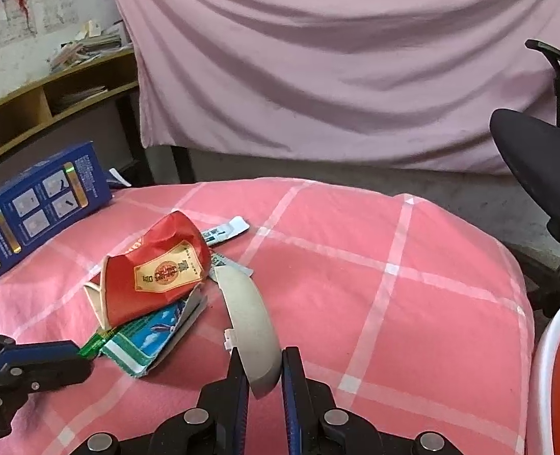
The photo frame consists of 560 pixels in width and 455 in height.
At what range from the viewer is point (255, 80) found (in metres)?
0.940

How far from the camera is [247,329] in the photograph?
0.348 ft

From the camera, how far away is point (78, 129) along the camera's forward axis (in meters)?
1.091

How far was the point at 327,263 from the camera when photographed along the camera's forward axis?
21.6 cm

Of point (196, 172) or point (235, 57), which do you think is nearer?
point (235, 57)

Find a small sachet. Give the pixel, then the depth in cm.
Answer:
[225, 231], 25.5 cm

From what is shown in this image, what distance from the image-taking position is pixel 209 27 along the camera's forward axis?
0.870 meters

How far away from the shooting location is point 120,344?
153 mm

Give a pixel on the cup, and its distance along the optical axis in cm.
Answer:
(157, 277), 18.7 cm

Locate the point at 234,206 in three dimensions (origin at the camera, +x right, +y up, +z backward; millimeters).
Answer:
(-43, 20, -292)

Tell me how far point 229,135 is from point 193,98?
0.631ft

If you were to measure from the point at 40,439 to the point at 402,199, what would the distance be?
0.331 metres

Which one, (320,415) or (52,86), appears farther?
(52,86)

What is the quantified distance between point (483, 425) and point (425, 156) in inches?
34.74

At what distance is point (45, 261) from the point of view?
23.8cm

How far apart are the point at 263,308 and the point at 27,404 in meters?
0.154

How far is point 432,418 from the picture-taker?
110 millimetres

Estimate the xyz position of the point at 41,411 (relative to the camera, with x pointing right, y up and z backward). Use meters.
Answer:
(-0.131, -0.095, -0.111)

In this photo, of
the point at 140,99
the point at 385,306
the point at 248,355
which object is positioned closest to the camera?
the point at 248,355
